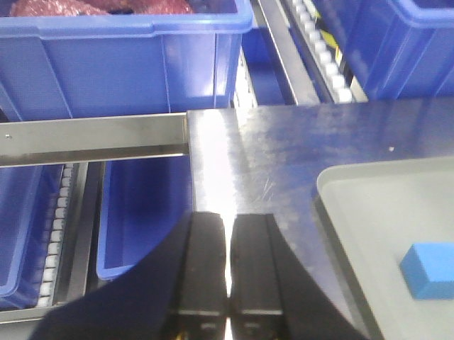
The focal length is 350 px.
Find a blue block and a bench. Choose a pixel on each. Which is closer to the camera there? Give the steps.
Blue block: at (427, 269), depth ≈ 28.3 cm
Bench: at (269, 156), depth ≈ 43.7 cm
Compare the depths: 28.3 < 43.7
Answer: blue block
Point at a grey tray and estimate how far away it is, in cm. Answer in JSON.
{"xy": [340, 205], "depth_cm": 37.9}
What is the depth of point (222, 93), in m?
0.507
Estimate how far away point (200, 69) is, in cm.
46.0
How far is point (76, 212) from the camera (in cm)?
110.4
